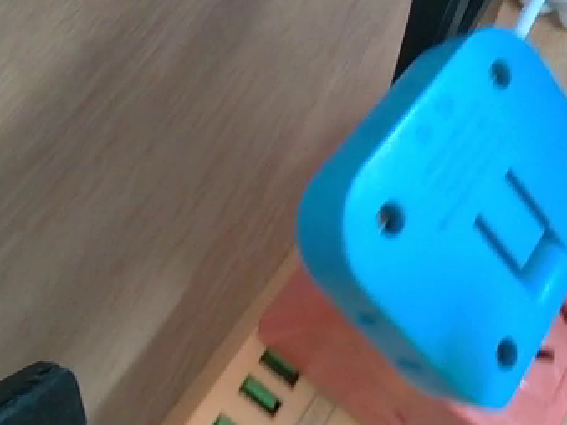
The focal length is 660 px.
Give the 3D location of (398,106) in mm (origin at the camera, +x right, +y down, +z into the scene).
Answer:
(21, -19, 115)

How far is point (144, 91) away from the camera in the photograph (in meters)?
0.23

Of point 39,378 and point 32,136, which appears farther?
point 32,136

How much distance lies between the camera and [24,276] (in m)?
0.20

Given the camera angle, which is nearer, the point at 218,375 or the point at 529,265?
the point at 529,265

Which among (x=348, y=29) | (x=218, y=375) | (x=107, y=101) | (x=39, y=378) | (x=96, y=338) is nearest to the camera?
(x=39, y=378)

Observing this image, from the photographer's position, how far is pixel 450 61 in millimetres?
117

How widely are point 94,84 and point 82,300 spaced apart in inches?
2.78

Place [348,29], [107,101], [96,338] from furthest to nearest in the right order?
[348,29] > [107,101] > [96,338]

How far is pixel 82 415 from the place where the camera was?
0.339 feet

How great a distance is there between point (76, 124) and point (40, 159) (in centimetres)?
1.6

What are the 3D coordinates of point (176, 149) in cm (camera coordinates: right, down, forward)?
(-3.5, -2.1, 22.4)

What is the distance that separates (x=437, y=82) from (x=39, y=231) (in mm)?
136

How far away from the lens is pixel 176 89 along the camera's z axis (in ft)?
0.75

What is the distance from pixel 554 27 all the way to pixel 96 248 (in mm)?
235

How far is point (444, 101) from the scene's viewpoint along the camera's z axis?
0.379ft

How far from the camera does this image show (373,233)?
0.351 feet

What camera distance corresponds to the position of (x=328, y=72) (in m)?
0.25

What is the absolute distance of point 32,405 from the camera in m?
0.09

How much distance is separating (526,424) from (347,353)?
1.61 inches

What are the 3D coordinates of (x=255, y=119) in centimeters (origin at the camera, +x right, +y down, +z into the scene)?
(-1.0, -3.4, 23.7)

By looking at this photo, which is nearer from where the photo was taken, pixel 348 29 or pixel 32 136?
pixel 32 136

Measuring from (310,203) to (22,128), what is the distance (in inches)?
5.22
